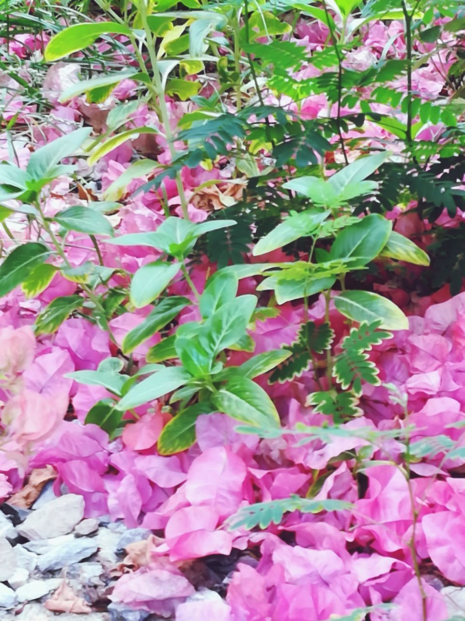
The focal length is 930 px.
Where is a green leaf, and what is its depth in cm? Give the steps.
Pixel: (279, 508)
Opposite edges: (227, 521), (349, 502)
Size in the image = sqrt((349 - 227)^2 + (521 - 502)^2) = 123 px
Physical size: about 5.3 cm
Depth = focal length * physical size / size in the image = 930 * 5.3 / 123 = 40.1 cm
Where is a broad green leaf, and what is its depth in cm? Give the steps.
Pixel: (81, 38)
Opposite edges: (44, 51), (122, 24)
Size in the image = sqrt((122 - 44)^2 + (51 - 24)^2) = 83 px
Physical size: about 5.6 cm
Depth = focal length * physical size / size in the image = 930 * 5.6 / 83 = 62.7 cm
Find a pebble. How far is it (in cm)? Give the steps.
Pixel: (53, 518)
Opposite edges: (20, 534), (84, 503)
Size in the image = sqrt((84 - 20)^2 + (534 - 503)^2) = 71 px
Physical size: about 4.0 cm
Depth = focal length * physical size / size in the image = 930 * 4.0 / 71 = 52.4 cm
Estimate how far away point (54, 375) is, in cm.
62.3
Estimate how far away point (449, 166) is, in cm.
59.4
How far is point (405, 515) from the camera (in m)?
0.483
